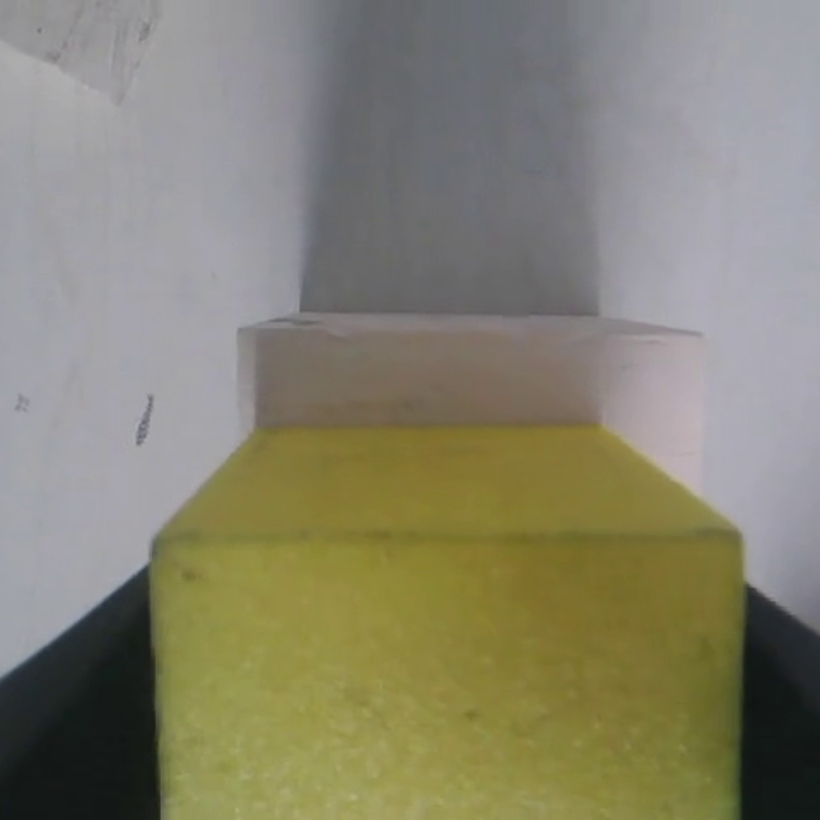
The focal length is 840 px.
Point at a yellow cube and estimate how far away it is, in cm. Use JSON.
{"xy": [417, 622], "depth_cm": 8.4}
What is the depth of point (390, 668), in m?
0.084
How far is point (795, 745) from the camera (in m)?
0.082
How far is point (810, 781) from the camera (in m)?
0.079
